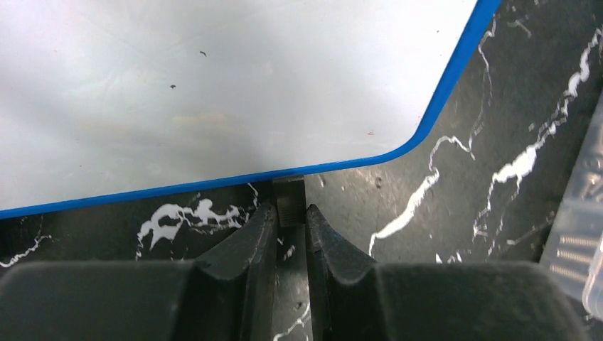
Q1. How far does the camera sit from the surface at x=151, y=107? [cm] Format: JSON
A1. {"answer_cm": 10.1}

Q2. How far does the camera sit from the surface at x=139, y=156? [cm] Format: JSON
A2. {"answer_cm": 12.0}

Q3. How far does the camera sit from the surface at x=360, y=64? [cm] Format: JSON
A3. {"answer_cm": 10.0}

